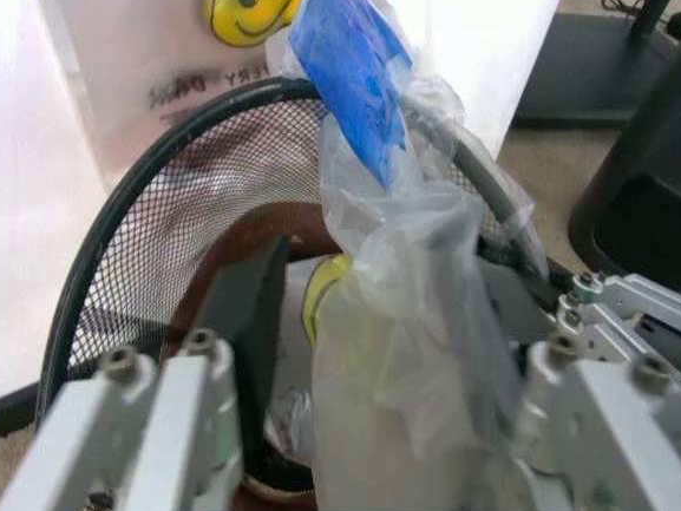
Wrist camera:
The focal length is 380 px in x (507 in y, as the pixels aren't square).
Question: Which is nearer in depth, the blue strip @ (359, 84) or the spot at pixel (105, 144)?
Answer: The blue strip @ (359, 84).

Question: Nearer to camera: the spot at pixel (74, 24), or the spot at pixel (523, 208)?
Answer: The spot at pixel (523, 208).

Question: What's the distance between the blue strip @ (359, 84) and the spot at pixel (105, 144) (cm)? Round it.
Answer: 27 cm.

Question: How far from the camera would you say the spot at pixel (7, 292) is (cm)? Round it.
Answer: 36 cm.

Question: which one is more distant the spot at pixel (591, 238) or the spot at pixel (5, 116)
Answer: The spot at pixel (591, 238).

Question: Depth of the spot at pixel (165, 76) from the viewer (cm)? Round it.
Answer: 32 cm.

